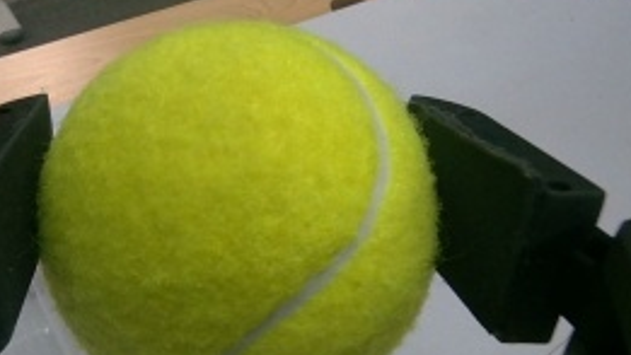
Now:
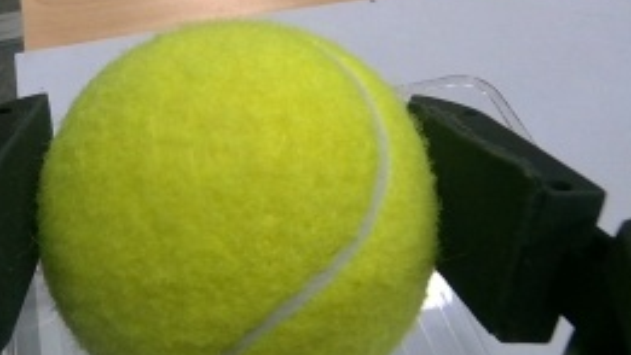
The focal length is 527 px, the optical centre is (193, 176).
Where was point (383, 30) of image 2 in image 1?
hidden
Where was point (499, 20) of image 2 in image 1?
hidden
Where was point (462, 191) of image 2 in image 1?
on the gripper
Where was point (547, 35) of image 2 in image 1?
hidden
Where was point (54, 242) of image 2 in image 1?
on the gripper
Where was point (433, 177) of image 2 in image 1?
on the gripper
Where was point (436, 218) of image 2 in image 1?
on the gripper
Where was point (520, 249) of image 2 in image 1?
on the gripper
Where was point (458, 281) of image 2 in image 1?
on the gripper
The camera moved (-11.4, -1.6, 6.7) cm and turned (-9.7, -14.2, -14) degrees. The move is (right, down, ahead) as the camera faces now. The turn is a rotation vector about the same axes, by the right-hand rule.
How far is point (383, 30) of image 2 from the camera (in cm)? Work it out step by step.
Same point in image 1: hidden, so can't triangulate
Depth by eye ≈ 28.9 cm
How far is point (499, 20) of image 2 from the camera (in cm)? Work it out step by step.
Same point in image 1: hidden, so can't triangulate
Depth by eye ≈ 29.2 cm
